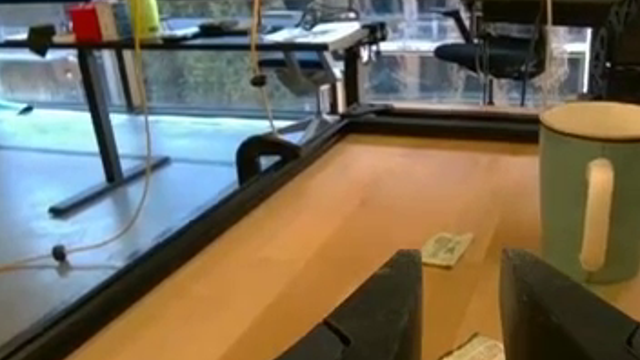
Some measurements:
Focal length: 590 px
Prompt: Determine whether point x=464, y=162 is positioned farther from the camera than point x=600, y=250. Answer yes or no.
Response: yes

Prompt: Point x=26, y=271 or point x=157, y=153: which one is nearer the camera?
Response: point x=26, y=271

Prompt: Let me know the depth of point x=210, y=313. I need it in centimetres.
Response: 43.9 cm

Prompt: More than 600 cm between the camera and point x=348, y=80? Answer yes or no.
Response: no

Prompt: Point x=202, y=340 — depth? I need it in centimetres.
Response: 40.8 cm

